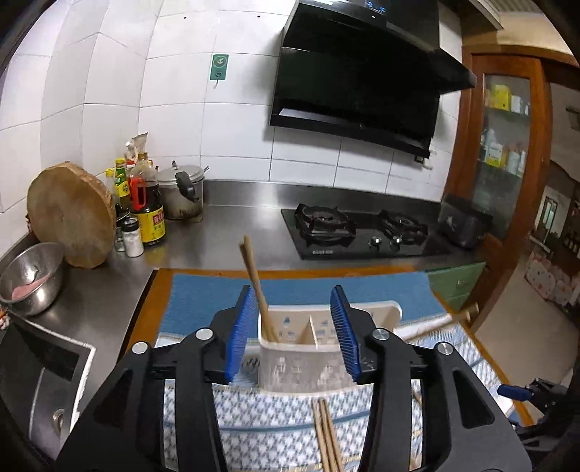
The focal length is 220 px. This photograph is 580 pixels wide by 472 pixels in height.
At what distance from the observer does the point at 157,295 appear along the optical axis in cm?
43.2

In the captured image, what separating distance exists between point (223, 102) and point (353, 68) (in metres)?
0.60

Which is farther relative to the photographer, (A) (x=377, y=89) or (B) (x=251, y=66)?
(A) (x=377, y=89)

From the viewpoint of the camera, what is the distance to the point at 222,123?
2.833 ft

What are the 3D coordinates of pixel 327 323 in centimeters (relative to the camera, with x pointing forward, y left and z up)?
(28.8, -4.8, -12.1)

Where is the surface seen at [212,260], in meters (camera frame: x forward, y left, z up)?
(0.612, 0.231, -0.074)

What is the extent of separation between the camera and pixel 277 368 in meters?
0.24

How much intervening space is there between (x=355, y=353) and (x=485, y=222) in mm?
1240

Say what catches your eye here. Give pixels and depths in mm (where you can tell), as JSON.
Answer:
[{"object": "sink", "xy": [40, 378]}, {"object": "pressure cooker", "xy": [181, 192], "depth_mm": 716}, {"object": "blue-and-white patterned cloth", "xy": [276, 428]}, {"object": "steel bowl", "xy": [31, 276]}, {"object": "gas hob", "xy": [359, 229], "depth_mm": 961}, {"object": "black hood", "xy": [363, 73], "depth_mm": 783}]

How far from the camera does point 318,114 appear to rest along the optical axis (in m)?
0.89

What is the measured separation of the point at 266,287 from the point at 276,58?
3.075ft

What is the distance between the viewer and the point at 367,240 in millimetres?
870

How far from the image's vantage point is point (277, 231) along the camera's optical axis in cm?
84.2

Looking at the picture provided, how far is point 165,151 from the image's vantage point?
0.86m

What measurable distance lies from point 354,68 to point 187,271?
40.44 inches

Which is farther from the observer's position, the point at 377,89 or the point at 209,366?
the point at 377,89

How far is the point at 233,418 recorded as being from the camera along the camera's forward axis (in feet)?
0.74

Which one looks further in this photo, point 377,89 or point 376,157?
point 376,157
